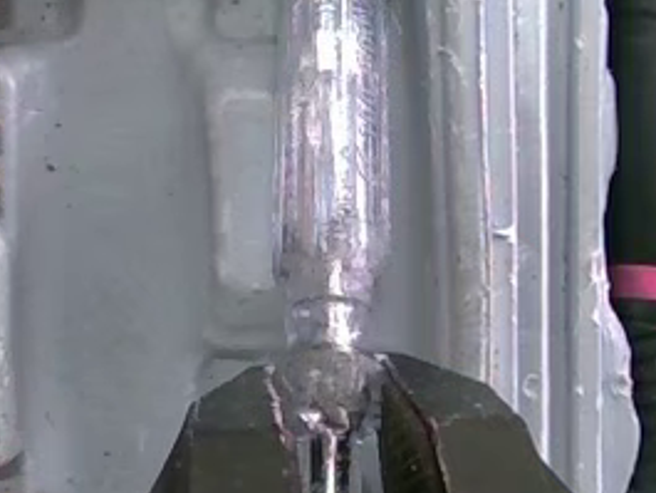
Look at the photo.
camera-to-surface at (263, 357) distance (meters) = 0.121
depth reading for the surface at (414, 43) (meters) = 0.119
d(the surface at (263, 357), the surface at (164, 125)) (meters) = 0.031
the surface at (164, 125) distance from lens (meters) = 0.121
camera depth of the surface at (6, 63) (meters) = 0.120
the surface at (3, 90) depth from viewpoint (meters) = 0.119
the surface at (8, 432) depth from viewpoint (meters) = 0.114
